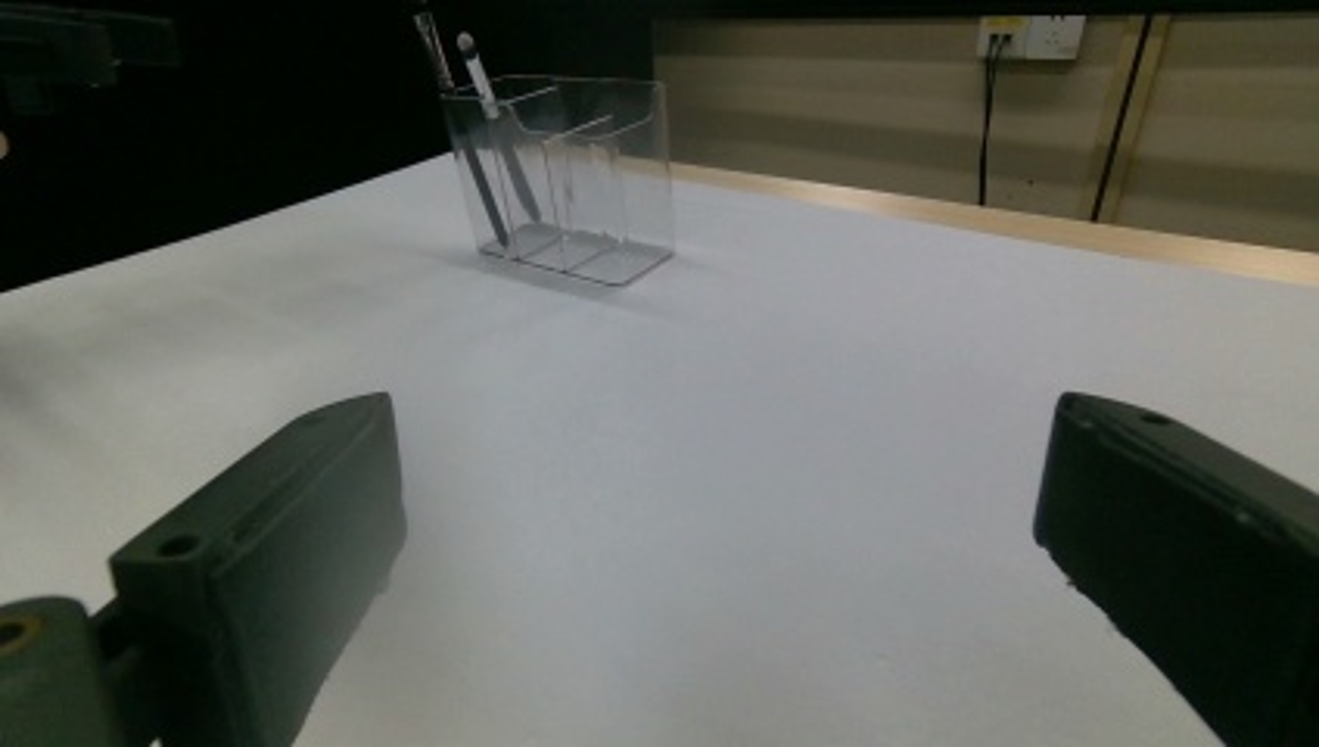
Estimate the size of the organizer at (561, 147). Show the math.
Physical size ≈ 12.1 cm
Edges: (552, 79), (566, 272)
Size in the image = √((566 − 552)² + (272 − 79)²) = 194 px
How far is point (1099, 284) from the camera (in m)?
0.342
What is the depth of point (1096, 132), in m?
1.252
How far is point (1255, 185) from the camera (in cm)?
116.5
